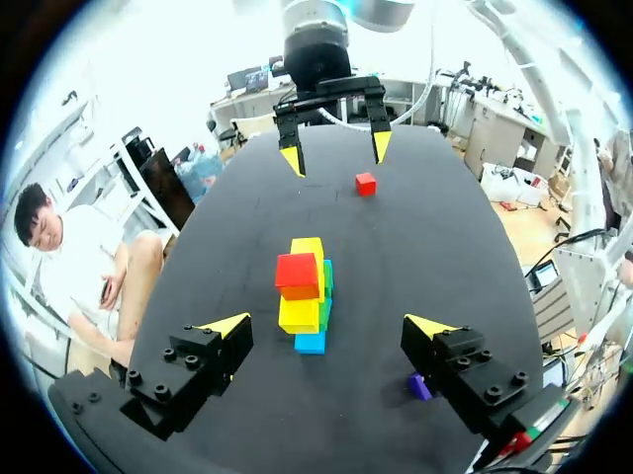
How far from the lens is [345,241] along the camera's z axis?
0.325m

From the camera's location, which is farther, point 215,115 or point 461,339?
point 215,115

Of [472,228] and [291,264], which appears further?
[472,228]

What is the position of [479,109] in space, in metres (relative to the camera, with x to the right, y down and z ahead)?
(1.401, -1.216, 1.221)

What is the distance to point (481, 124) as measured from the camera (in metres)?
1.287

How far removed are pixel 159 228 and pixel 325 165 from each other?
1.807 meters

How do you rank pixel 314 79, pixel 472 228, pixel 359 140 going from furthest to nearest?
1. pixel 359 140
2. pixel 472 228
3. pixel 314 79

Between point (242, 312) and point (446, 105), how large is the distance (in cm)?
285.7

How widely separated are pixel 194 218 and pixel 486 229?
2.021 feet

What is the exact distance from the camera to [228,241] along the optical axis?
35.4cm

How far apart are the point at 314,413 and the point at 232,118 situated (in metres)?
3.360

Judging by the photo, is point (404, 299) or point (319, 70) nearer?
point (319, 70)

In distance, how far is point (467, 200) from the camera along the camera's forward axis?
35.5 cm

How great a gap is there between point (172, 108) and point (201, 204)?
2.234m

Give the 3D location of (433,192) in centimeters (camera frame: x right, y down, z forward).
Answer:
(22.1, -10.2, 38.0)

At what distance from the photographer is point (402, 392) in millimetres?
179

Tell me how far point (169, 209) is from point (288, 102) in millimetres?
1729

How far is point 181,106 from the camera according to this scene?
1.586 metres

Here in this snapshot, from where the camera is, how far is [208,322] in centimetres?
25.5

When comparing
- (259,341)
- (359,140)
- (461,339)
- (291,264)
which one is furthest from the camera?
(359,140)

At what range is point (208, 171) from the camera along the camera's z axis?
1.711 metres

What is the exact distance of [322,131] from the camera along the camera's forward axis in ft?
2.032

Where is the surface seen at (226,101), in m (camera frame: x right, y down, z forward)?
(-1.261, -1.769, 1.956)
